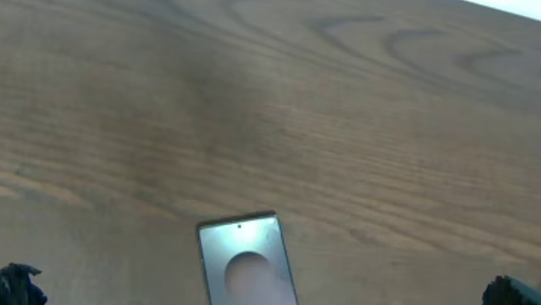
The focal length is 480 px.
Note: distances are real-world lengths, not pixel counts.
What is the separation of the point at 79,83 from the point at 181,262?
7.69 inches

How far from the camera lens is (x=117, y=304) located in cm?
39.3

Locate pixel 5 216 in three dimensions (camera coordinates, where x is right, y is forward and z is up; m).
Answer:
(-0.219, 0.392, -0.053)

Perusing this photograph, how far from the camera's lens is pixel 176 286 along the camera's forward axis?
1.350 feet

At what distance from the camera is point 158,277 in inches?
16.14

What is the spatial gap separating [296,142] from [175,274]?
0.178 meters

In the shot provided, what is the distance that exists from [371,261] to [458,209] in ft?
0.408

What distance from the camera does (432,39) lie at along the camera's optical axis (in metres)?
0.607

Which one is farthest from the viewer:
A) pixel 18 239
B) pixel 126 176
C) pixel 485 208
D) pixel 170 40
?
pixel 485 208

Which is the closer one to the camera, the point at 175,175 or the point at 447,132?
the point at 175,175

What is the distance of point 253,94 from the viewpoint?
0.503 metres

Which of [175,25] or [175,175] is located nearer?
[175,175]

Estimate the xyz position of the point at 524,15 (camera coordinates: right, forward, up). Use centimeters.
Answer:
(35.8, 67.6, 19.3)

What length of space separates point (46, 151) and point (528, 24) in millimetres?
639

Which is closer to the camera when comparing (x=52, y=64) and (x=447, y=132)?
(x=52, y=64)

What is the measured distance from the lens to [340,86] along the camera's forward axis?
53.9 cm

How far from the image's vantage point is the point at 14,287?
0.095 metres

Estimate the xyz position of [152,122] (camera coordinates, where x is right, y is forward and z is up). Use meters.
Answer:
(-0.113, 0.460, 0.029)

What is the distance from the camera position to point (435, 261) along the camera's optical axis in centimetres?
49.1

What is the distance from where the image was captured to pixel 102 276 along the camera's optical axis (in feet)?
1.305

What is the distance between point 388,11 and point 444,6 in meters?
0.090

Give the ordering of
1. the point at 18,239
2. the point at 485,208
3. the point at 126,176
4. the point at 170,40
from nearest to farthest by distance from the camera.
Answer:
the point at 18,239 < the point at 126,176 < the point at 170,40 < the point at 485,208

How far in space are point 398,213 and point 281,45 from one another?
22.2 centimetres
